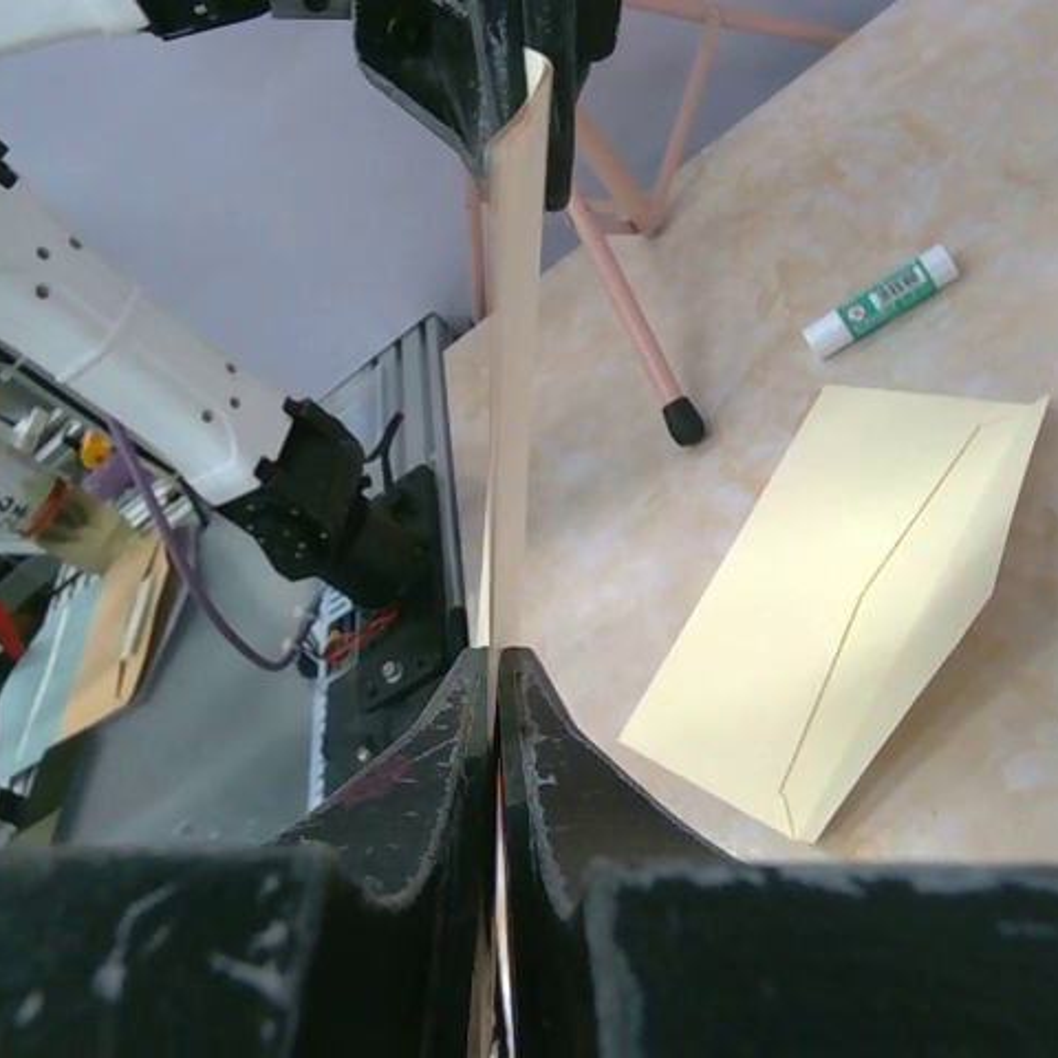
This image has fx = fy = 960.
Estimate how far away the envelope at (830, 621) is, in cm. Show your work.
Physical span ≈ 21.8 cm
Opposite edges: (726, 801), (960, 399)
Span in the image = √((960 − 726)² + (801 − 399)²) = 465 px
Depth = focal length × physical span / span in the image = 960 × 21.8 / 465 = 45.0 cm
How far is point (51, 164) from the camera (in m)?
0.738
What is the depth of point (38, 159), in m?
0.733
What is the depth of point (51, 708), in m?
0.905
